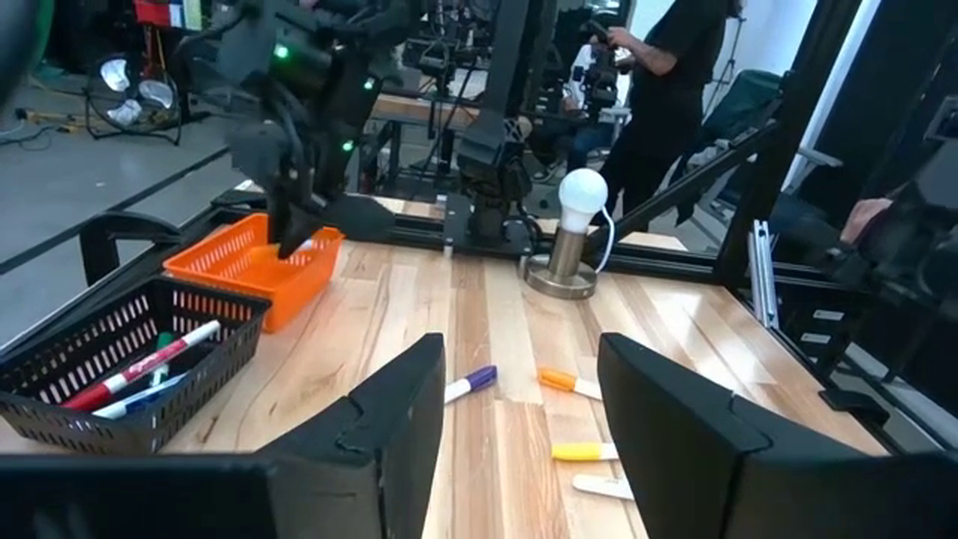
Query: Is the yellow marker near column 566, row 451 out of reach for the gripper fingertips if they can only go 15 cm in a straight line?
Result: Yes
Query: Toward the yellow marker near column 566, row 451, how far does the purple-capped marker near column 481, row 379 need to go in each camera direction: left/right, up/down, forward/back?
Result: 7 cm to the right, 4 cm down, 6 cm back
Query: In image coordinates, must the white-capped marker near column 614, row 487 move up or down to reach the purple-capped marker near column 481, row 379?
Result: Up
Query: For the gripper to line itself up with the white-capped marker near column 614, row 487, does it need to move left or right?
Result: Right
